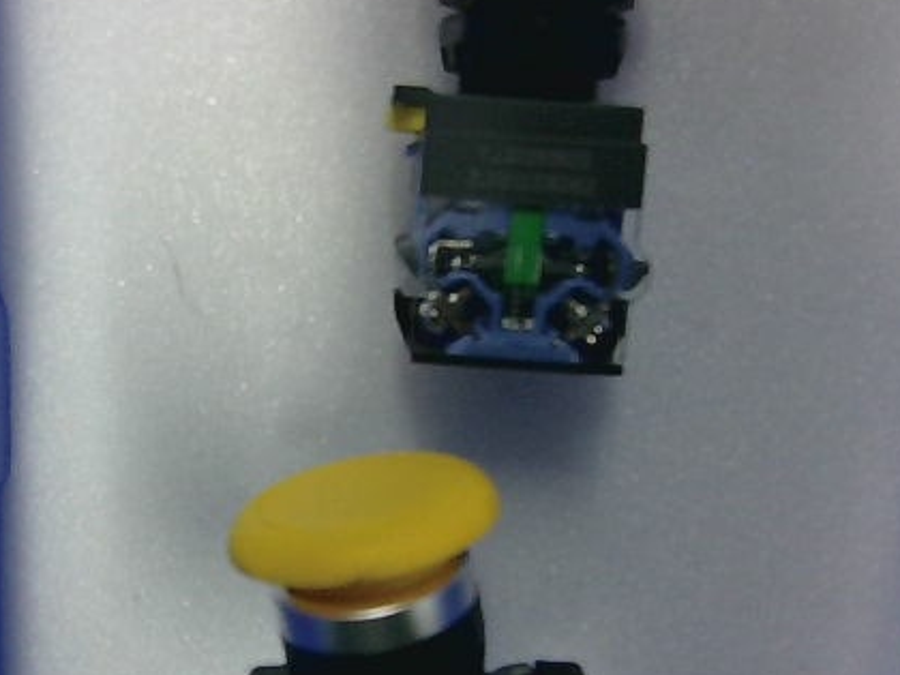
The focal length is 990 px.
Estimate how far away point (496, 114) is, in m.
0.142
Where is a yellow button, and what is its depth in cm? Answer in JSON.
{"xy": [373, 517], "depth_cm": 14.5}
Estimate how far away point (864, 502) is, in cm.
18.0
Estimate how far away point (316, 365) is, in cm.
18.0
